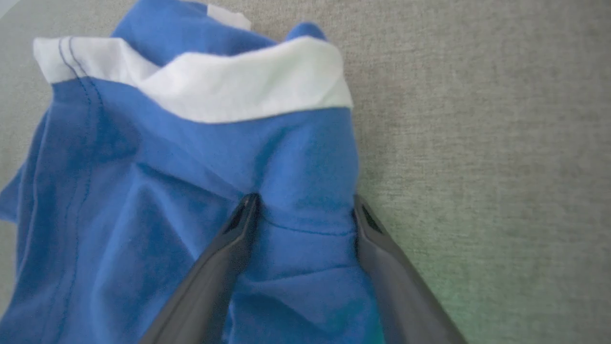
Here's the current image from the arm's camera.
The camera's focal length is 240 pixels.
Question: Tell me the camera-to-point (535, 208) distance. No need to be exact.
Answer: ~8 centimetres

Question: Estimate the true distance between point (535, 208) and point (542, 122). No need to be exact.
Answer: ~3 centimetres

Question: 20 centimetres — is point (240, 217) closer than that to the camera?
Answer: yep

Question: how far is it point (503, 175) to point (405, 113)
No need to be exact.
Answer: ~4 centimetres

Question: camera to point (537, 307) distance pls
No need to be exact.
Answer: ~8 centimetres

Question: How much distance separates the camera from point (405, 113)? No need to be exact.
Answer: ~10 centimetres

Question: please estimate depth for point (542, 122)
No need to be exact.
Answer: ~9 centimetres

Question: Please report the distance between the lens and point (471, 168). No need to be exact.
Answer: ~9 centimetres

